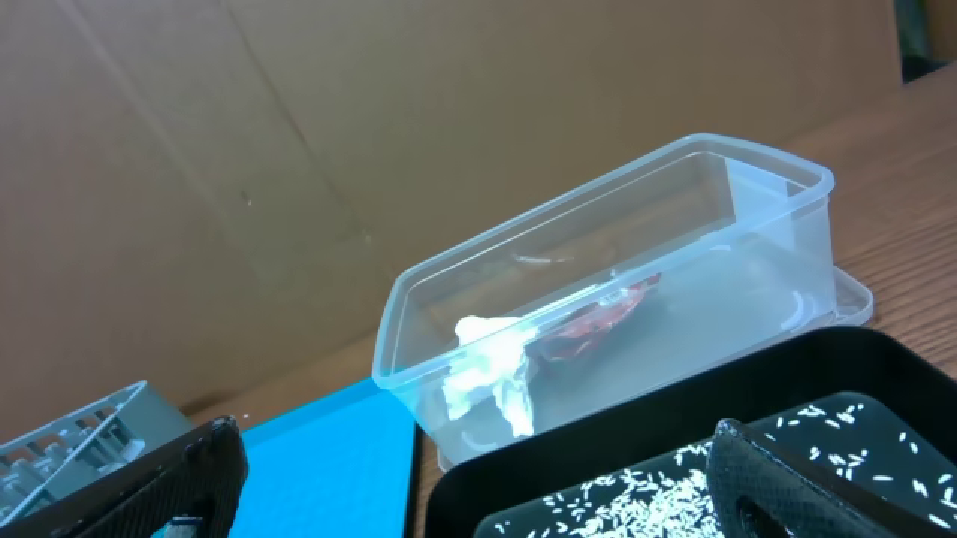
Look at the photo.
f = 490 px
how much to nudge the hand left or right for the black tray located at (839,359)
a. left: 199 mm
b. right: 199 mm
b
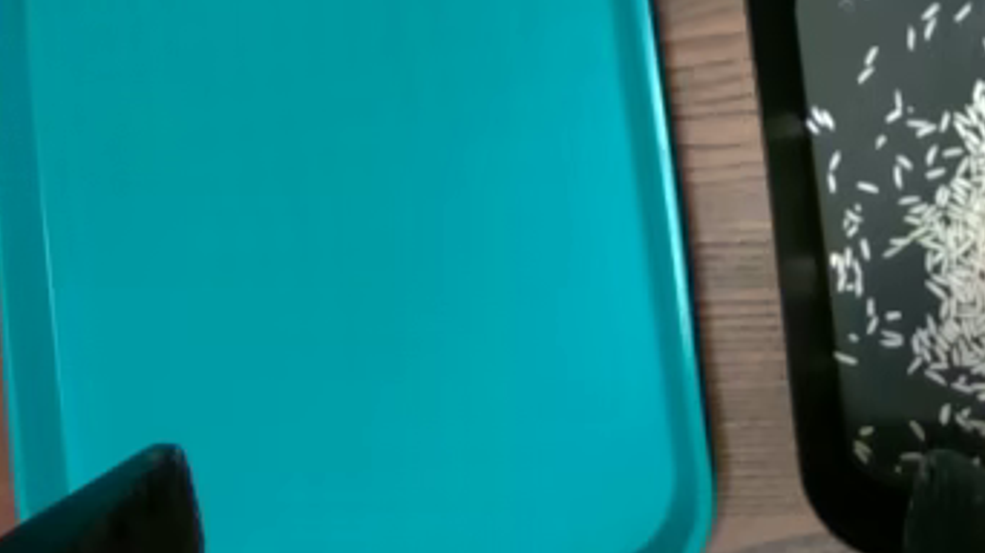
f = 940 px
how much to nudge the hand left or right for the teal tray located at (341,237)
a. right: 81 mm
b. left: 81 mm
b
